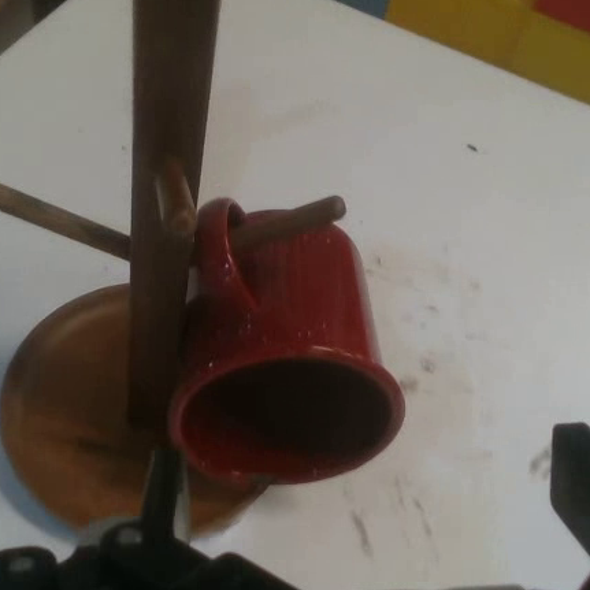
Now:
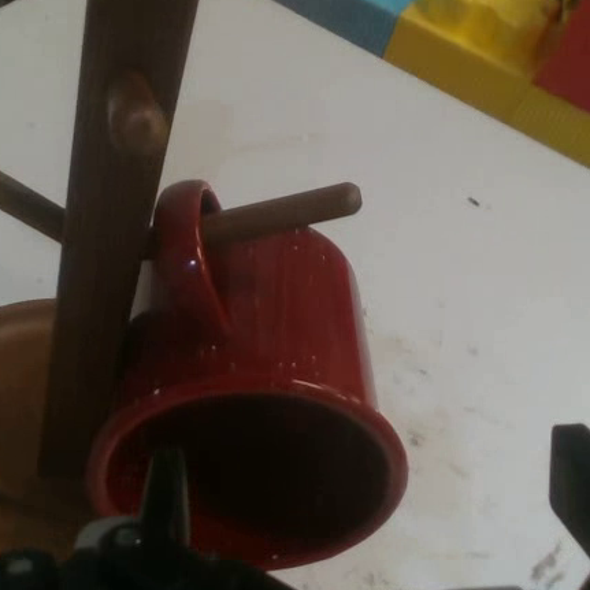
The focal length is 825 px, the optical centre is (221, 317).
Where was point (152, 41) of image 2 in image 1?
[182, 133]
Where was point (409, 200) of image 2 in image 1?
[414, 154]
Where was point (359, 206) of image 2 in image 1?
[344, 209]
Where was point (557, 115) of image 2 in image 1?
[562, 35]
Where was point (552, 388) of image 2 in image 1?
[545, 309]
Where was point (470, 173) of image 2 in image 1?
[468, 120]
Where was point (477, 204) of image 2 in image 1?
[475, 150]
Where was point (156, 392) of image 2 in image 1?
[210, 364]
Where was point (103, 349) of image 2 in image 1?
[168, 332]
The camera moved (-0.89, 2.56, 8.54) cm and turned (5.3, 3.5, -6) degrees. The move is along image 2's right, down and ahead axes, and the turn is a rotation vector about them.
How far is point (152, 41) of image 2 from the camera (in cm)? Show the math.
In image 1: (182, 133)
Lens distortion: small
With the camera's turn undone = (182, 133) rotated by (-5.3, -3.5, 6) degrees = (148, 205)
Parallax in y = 205 − 41 = 164 px
Pixels from centre = 205 − 317 = -112 px
Depth = (focal length × move down − pixels from centre × move ahead) ÷ parallax = (825 × 2.56 − (-112) × 8.54) ÷ 164 = (2112 − (-956.48)) ÷ 164 = 3068.48 ÷ 164 = 18.7 cm
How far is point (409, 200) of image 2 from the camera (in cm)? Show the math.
In image 1: (414, 154)
Lens distortion: small
With the camera's turn undone = (414, 154) rotated by (-5.3, -3.5, 6) degrees = (371, 251)
Parallax in y = 251 − 200 = 51 px
Pixels from centre = 251 − 317 = -66 px
Depth = (focal length × move down − pixels from centre × move ahead) ÷ parallax = (825 × 2.56 − (-66) × 8.54) ÷ 51 = (2112 − (-563.64)) ÷ 51 = 2675.64 ÷ 51 = 52.5 cm
